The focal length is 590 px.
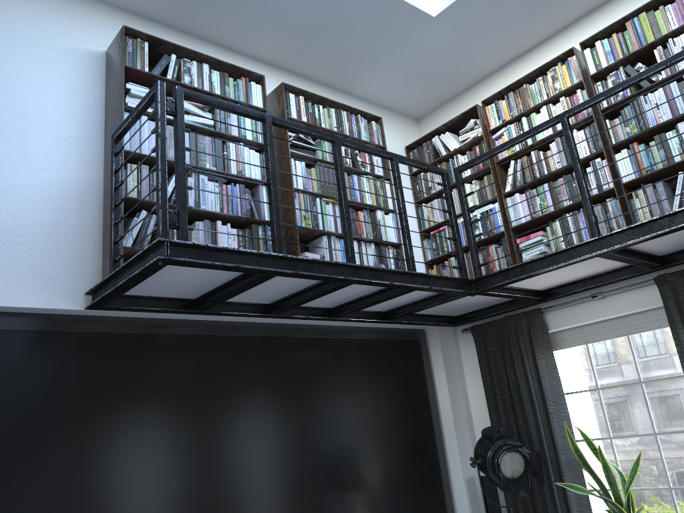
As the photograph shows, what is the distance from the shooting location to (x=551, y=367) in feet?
14.5

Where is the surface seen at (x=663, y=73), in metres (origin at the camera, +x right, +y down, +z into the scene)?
(2.11, -1.05, 3.89)

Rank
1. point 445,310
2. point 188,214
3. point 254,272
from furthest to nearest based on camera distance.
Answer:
point 445,310 → point 188,214 → point 254,272

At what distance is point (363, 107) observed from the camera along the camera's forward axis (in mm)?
5423

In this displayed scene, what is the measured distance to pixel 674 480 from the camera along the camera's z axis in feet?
12.8

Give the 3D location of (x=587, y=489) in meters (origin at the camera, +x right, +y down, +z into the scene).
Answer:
(1.65, 1.73, 3.98)

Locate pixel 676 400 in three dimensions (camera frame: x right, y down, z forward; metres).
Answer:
(2.24, 1.12, 3.95)

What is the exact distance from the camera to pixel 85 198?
11.2ft

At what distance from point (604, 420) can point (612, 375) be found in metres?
0.33

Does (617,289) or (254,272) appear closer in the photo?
(254,272)

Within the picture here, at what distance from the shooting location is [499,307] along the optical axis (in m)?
4.87

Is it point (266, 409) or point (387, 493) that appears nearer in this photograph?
point (266, 409)

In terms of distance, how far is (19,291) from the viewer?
120 inches

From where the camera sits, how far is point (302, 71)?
494 centimetres

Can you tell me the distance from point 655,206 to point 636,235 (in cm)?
74

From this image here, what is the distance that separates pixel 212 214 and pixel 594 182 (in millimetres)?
2633

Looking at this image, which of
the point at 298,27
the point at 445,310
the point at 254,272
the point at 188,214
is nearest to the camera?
the point at 254,272

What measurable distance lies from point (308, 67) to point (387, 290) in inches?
82.8

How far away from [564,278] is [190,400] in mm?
2694

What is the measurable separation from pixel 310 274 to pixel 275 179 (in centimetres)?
55

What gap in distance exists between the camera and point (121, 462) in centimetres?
319

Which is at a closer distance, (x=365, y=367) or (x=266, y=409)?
(x=266, y=409)

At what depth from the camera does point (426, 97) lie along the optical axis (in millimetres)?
5560
